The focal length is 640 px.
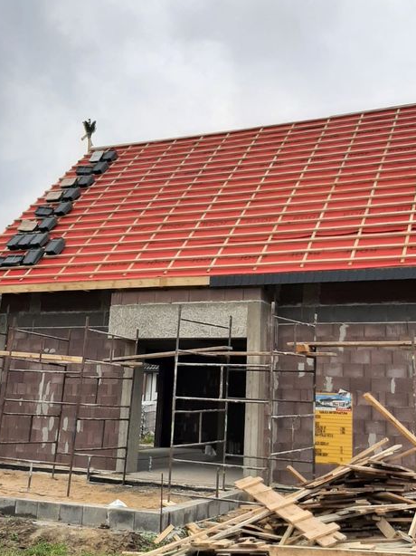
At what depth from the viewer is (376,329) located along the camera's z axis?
1043 cm

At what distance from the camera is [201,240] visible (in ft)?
42.4

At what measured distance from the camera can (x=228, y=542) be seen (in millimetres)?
7024

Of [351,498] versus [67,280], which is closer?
[351,498]

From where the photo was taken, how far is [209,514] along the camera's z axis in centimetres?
894

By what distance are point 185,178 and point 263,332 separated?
6.13 metres

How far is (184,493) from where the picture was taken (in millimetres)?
10016

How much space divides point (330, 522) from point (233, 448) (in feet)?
35.2

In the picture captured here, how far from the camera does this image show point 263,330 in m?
11.1

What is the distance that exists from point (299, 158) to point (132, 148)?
585 centimetres

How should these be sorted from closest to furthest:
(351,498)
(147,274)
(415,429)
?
(351,498)
(415,429)
(147,274)

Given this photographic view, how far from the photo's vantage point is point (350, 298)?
35.4ft

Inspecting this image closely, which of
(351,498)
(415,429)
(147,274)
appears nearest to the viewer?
(351,498)

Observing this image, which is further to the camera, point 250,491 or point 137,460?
point 137,460

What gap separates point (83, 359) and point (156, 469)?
404 centimetres

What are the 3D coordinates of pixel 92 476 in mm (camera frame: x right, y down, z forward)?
(-1960, 3384, 11168)

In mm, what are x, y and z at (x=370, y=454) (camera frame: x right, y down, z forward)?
(2325, 2516, 9148)

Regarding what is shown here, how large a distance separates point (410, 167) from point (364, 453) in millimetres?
6803

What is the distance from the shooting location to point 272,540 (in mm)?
7198

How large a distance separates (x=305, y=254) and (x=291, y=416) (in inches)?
111

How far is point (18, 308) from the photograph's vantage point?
13.9 metres

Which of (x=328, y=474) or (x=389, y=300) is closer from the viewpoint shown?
(x=328, y=474)

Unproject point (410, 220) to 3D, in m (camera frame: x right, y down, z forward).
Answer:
(3.56, -1.01, 11.16)
